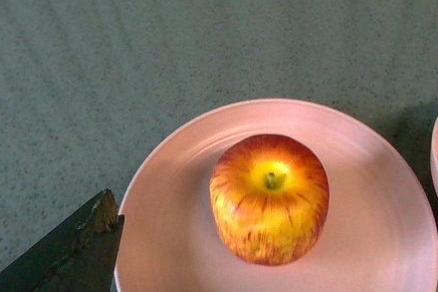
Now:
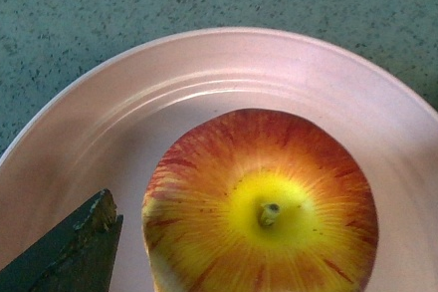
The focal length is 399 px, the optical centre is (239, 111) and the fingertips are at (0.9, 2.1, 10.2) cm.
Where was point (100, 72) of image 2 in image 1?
[175, 135]
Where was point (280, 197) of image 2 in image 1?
[275, 171]
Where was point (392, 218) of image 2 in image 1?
[361, 201]
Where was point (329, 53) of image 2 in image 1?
[310, 107]
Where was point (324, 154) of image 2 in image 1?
[294, 149]
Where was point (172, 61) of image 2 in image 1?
[216, 124]
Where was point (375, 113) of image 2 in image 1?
[343, 140]
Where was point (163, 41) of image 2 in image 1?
[210, 113]
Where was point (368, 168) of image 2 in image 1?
[344, 173]
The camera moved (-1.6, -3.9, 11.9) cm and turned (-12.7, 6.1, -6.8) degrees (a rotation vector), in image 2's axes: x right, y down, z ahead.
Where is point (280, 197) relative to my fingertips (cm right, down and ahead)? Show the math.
In image 1: (275, 171)
Lens distortion: small
With the camera's turn undone = (275, 171) rotated by (12.7, -6.1, 6.8) degrees = (230, 83)
Disparity in y = 83 - 197 = -114 px
Pixels from centre = 83 - 111 = -28 px
Depth = (focal length * move down - pixels from centre * move ahead) / disparity = (399 * (-3.9) - (-28) * 11.9) / (-114) = (-1556.1 - (-333.2)) / (-114) = -1222.9 / (-114) = 10.7 cm
Right of the camera = (x - centre x) * depth / focal length = (280 - 239) * 10.7 / 399 = 1.1 cm
Down from the camera = (y - centre y) * depth / focal length = (197 - 111) * 10.7 / 399 = 2.3 cm
From the fingertips = (right, down, depth) - fingertips = (1.1, 2.3, 10.7) - (0.9, 2.1, 10.2) = (0.2, 0.2, 0.5) cm
Between the fingers? yes
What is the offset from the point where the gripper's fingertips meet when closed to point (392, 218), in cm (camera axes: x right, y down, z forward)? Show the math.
In image 1: (361, 201)
Lens distortion: small
With the camera's turn undone = (361, 201) rotated by (12.7, -6.1, 6.8) degrees = (307, 121)
Disparity in y = 121 - 218 = -97 px
Pixels from centre = 121 - 111 = 10 px
Depth = (focal length * move down - pixels from centre * move ahead) / disparity = (399 * (-3.9) - 10 * 11.9) / (-97) = (-1556.1 - 119) / (-97) = -1675.1 / (-97) = 17.3 cm
Right of the camera = (x - centre x) * depth / focal length = (392 - 239) * 17.3 / 399 = 6.6 cm
Down from the camera = (y - centre y) * depth / focal length = (218 - 111) * 17.3 / 399 = 4.6 cm
From the fingertips = (right, down, depth) - fingertips = (6.6, 4.6, 17.3) - (0.9, 2.1, 10.2) = (5.7, 2.5, 7.1) cm
Between the fingers? no
